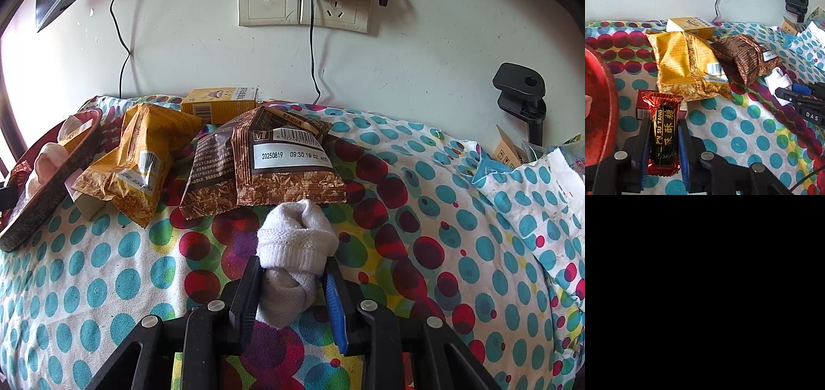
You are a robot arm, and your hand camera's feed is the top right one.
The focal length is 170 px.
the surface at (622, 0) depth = 28 cm
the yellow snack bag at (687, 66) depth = 24 cm
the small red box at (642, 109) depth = 18 cm
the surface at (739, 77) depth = 31 cm
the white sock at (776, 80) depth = 29 cm
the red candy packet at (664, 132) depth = 11 cm
